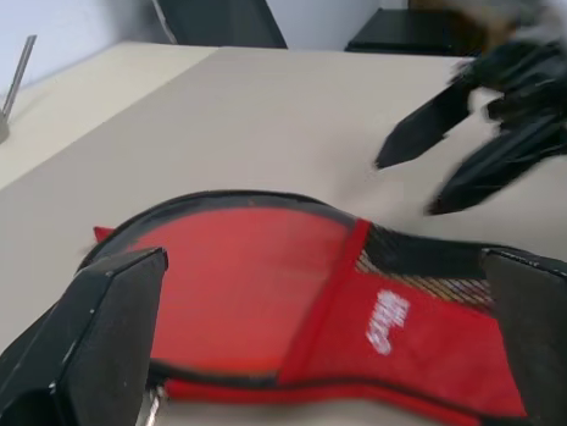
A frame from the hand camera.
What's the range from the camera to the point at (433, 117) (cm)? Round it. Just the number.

30

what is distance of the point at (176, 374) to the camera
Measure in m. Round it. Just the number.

0.24

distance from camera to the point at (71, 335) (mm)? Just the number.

64

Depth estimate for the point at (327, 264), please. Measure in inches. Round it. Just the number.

12

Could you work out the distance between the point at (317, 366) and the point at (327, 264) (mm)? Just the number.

83

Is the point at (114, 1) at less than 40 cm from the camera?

no

